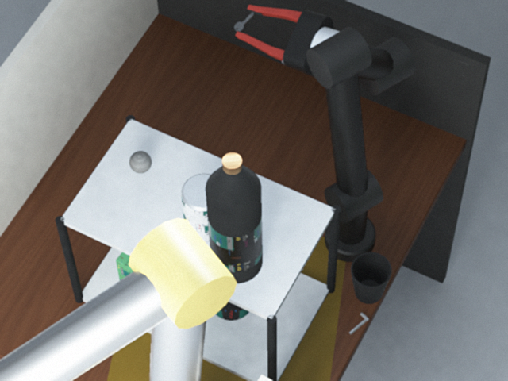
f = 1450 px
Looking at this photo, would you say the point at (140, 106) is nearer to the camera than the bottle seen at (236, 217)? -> no
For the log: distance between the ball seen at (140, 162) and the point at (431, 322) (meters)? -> 1.12 m
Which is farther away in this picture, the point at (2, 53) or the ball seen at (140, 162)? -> the point at (2, 53)
